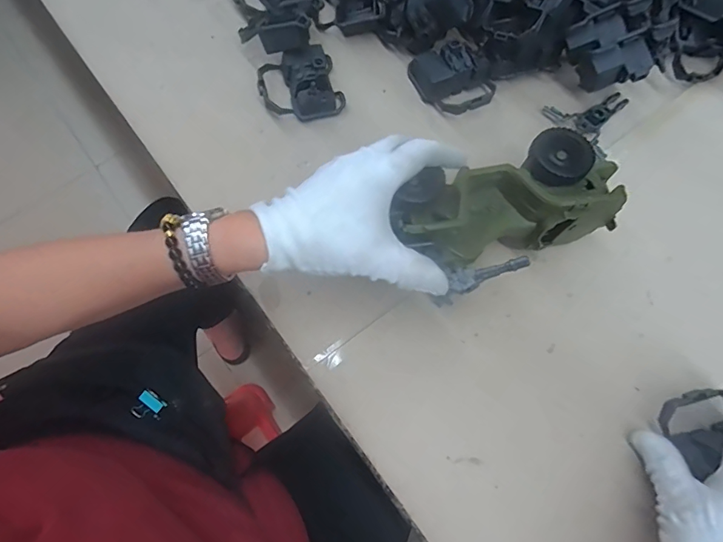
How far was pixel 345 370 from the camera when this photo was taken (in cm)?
35.9

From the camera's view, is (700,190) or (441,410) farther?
(700,190)

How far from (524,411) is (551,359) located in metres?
0.049

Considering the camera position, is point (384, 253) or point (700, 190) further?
point (700, 190)

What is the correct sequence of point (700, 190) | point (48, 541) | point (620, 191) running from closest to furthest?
point (48, 541) < point (620, 191) < point (700, 190)

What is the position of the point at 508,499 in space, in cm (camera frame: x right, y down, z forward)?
(10.7, 16.9, 34.0)

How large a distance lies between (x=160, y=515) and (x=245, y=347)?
2.523 feet

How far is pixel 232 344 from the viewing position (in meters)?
0.974

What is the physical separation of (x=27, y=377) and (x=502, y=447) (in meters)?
0.369

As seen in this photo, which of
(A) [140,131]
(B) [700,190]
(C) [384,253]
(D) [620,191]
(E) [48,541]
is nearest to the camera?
(E) [48,541]

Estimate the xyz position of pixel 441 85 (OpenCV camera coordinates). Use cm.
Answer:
(7.4, -17.8, 43.5)

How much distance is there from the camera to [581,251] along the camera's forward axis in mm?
405

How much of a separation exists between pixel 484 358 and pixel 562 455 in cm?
8.8

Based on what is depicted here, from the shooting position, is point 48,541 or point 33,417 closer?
point 48,541

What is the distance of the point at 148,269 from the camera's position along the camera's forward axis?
265mm

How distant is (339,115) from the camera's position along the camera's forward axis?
42.6 cm

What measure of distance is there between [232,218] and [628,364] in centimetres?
32.9

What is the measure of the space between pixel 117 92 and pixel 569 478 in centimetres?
50.3

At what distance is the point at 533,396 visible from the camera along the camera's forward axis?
1.196 feet

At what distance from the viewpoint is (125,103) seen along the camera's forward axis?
0.397 meters

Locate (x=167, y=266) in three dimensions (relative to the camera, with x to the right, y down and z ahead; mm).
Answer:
(-122, -3, 270)

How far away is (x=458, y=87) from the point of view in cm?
43.9

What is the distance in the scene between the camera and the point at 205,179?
15.73 inches
